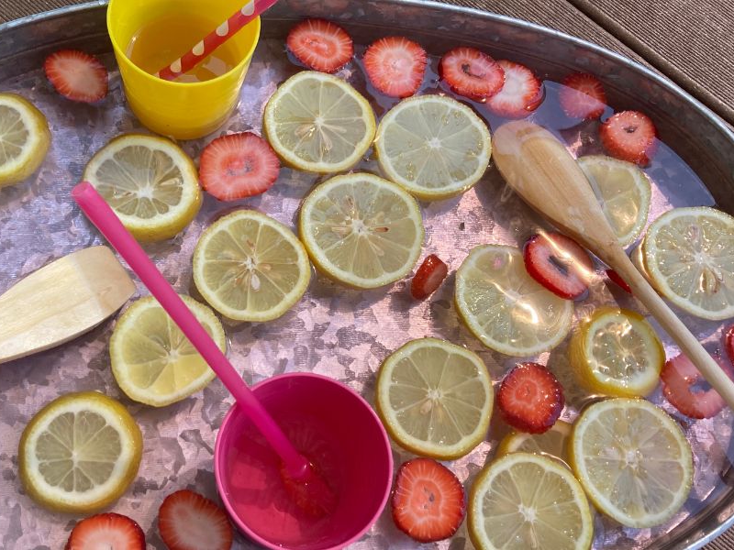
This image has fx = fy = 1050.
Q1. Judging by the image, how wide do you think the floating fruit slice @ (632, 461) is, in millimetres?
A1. About 64 millimetres.

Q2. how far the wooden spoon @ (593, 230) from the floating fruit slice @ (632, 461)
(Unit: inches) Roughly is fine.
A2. About 4 inches.

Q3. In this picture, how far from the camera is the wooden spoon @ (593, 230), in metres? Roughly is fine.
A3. About 0.50 metres.

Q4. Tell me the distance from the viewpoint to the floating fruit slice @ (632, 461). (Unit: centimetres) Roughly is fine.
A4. About 49 centimetres.

